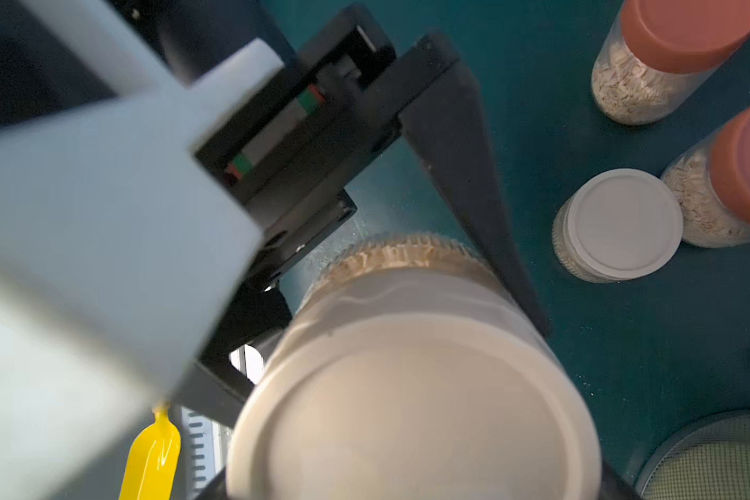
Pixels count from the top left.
Swiping the jar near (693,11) away from the gripper: right or left, from the camera's view?
right
Do you agree or disagree: the gripper isn't to the left of the jar in the wrist camera image.
disagree
